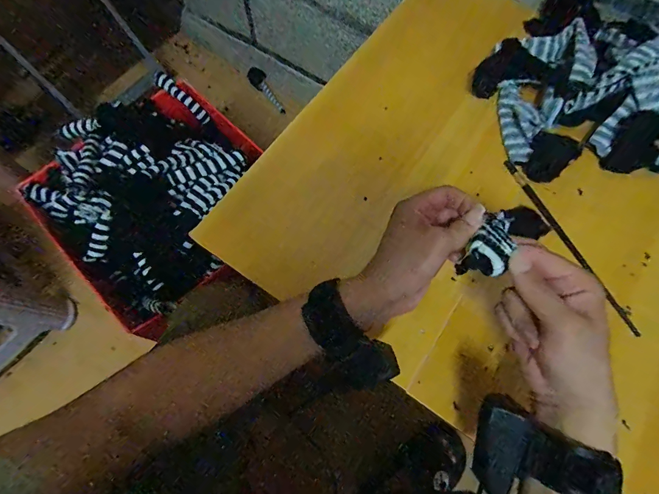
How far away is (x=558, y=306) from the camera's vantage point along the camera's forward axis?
25.6cm

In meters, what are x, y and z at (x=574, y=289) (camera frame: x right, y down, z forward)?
(0.180, 0.032, 0.263)

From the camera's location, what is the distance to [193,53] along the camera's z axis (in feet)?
3.784

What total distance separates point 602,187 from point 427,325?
0.973 feet

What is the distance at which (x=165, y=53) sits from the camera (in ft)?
3.656

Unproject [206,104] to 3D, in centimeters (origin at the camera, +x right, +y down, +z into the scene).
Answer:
(-24.9, -28.9, 72.3)

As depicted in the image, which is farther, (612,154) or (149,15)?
(149,15)

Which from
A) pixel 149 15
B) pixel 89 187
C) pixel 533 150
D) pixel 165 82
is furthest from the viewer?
pixel 149 15

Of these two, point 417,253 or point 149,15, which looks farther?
point 149,15

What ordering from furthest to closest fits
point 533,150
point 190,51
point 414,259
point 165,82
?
point 190,51, point 165,82, point 533,150, point 414,259

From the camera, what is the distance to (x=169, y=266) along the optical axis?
1.827 ft

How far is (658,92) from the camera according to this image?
0.447 m

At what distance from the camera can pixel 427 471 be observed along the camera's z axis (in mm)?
299

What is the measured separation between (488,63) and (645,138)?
221 mm

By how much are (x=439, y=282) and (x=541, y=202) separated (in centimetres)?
17.1

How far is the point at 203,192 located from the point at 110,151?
0.482 ft

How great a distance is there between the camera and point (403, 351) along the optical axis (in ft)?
1.203

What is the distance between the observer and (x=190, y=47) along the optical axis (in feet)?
3.727

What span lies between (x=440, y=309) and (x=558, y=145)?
278 mm

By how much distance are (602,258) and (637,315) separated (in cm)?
6.9

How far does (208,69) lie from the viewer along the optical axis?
118.6 cm

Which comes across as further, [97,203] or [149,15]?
[149,15]

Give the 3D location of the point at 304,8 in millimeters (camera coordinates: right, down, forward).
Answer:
(-61, -588, 880)
